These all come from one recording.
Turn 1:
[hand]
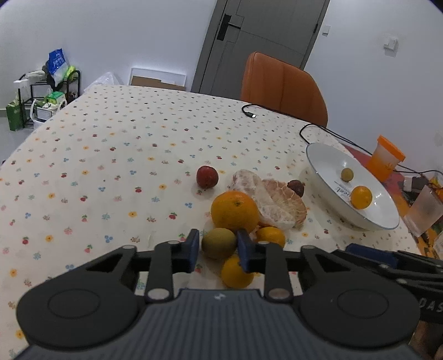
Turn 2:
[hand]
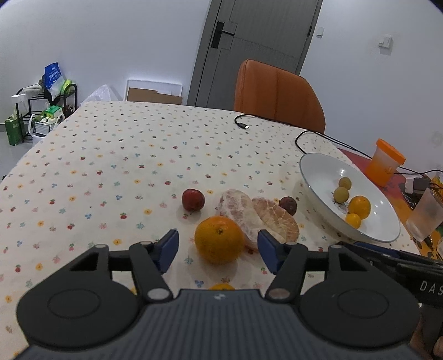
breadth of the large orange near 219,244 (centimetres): 4.0
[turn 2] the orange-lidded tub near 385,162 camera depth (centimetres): 40.2
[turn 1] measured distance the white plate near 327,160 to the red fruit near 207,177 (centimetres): 25.0
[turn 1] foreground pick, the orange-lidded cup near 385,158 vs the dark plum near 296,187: dark plum
